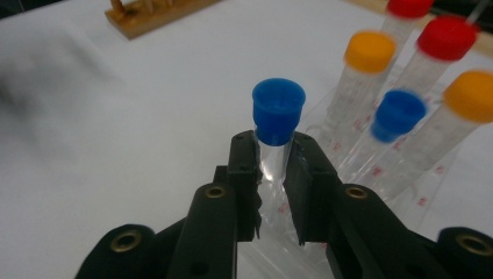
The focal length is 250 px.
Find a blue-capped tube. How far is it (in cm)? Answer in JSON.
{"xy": [401, 111], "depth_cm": 9.7}
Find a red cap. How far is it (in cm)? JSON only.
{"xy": [447, 37], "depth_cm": 11.0}
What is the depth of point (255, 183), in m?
0.078
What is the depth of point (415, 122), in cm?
9.6
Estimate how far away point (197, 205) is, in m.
0.065
